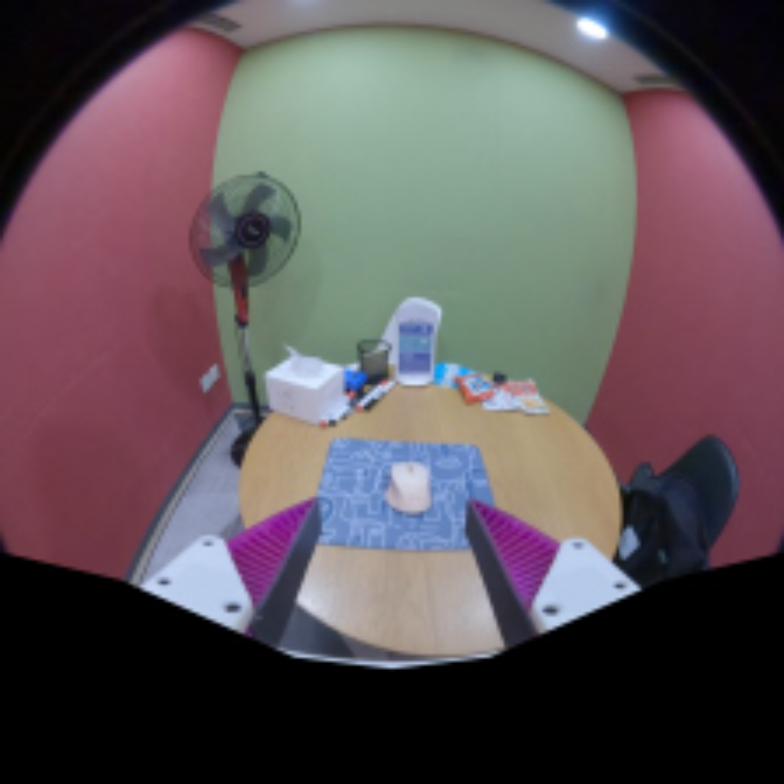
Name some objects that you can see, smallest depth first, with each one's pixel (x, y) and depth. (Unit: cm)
1. blue mouse pad: [355, 512], 45.5 cm
2. white computer mouse: [411, 481], 47.4 cm
3. white tissue box: [306, 397], 62.4 cm
4. white electronic device: [411, 330], 76.7 cm
5. orange snack packet: [474, 390], 77.5 cm
6. black mesh pen holder: [372, 355], 78.7 cm
7. black standing fan: [246, 229], 86.0 cm

